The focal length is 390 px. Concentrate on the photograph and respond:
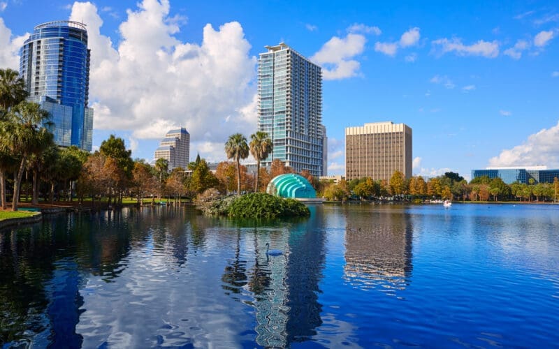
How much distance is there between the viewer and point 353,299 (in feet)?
39.9

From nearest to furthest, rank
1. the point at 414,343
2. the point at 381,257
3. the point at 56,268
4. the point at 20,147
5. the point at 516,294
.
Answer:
the point at 414,343, the point at 516,294, the point at 56,268, the point at 381,257, the point at 20,147

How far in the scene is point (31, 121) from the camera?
40188 millimetres

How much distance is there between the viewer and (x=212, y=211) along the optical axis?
49406mm

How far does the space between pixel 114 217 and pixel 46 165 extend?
523 inches

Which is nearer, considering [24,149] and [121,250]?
[121,250]

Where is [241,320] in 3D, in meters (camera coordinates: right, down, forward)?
(-0.99, 3.79, 10.21)

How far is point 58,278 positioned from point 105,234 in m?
14.3

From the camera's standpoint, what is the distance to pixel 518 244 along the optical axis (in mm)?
25172

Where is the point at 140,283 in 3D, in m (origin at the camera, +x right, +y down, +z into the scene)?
(-4.86, 3.83, 13.80)

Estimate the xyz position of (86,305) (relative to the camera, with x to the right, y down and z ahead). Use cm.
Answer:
(-552, 376, 1131)

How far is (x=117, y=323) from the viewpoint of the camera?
32.5 feet

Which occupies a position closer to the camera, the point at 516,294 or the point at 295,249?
the point at 516,294

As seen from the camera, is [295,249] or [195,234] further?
[195,234]

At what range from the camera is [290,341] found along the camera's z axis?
8961 millimetres

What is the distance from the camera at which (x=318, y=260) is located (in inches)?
731

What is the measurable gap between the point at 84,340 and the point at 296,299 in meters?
5.91

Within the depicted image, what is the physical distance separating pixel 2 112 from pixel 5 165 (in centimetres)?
797

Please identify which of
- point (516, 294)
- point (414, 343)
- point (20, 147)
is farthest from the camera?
point (20, 147)

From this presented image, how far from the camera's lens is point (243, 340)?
29.4ft

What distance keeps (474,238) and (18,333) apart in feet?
91.4

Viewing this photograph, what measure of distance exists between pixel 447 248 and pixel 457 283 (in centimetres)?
938

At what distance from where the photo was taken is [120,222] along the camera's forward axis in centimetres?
3816
